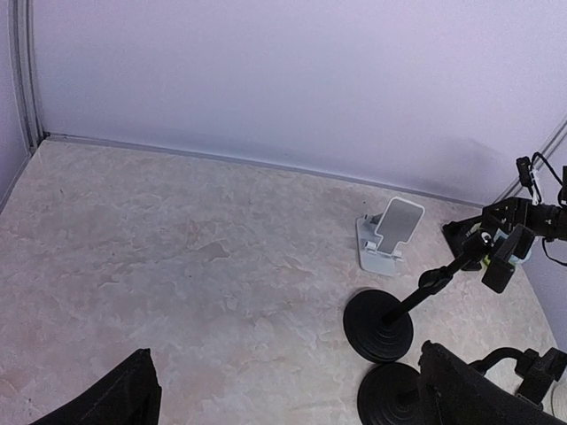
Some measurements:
Tell me how much more distant point (x=533, y=141) is than point (x=323, y=389).
308 mm
Point (x=219, y=78) or point (x=149, y=278), farther from camera?
point (x=219, y=78)
Checking: how far is point (x=455, y=109) from my camera right now?
553 mm
Taking 900 mm as the threshold, is point (x=377, y=310) beyond it from the camera? Reply YES or NO.
NO
I want to know how far point (x=346, y=289) is from the camera.
443 mm
Based on this photo, what's the distance between point (x=149, y=278) and point (x=323, y=389)?
251 mm
